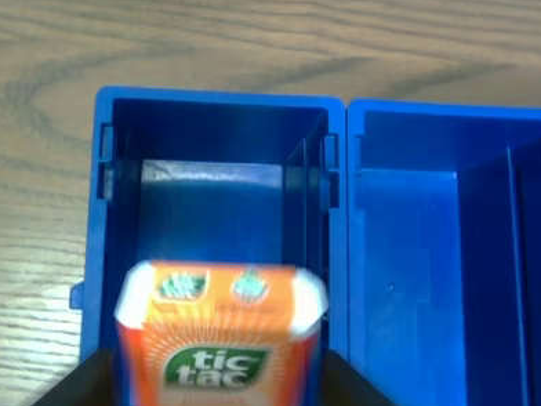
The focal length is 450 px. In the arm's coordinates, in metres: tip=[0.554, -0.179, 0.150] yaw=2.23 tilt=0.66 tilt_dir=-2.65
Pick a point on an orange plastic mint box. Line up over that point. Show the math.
Orange plastic mint box: pixel (218, 355)
Where the gripper would land: (209, 376)
Error right in the picture ≈ 0.000 m
Error up in the picture ≈ 0.006 m
Picture right, in the arm's axes = (cos(yaw), sin(yaw)) = (cos(2.23), sin(2.23)) = (-0.612, 0.790)
Picture up, in the arm's axes = (-sin(yaw), cos(yaw)) = (-0.790, -0.612)
Move = error right · picture right + error up · picture up = 0.000 · (-0.612, 0.790) + 0.006 · (-0.790, -0.612) = (-0.005, -0.004) m
Target = tip + move = (0.554, -0.179) + (-0.005, -0.004) = (0.549, -0.183) m
Length of the move = √((-0.005)² + (-0.004)²) = 0.006 m
Already lined up (within 0.02 m)? 0.006 < 0.02, so yes
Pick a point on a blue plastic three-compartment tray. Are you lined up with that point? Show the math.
Blue plastic three-compartment tray: pixel (218, 97)
Where the gripper would land: (209, 376)
Error right in the picture ≈ 0.006 m
Error up in the picture ≈ 0.094 m
Picture right, in the arm's axes = (cos(yaw), sin(yaw)) = (cos(2.23), sin(2.23)) = (-0.612, 0.790)
Picture up, in the arm's axes = (-sin(yaw), cos(yaw)) = (-0.790, -0.612)
Move = error right · picture right + error up · picture up = 0.006 · (-0.612, 0.790) + 0.094 · (-0.790, -0.612) = (-0.078, -0.053) m
Target = tip + move = (0.554, -0.179) + (-0.078, -0.053) = (0.476, -0.232) m
Length of the move = √((-0.078)² + (-0.053)²) = 0.094 m
Lined up (within 0.02 m)? 0.094 ≥ 0.02, so no
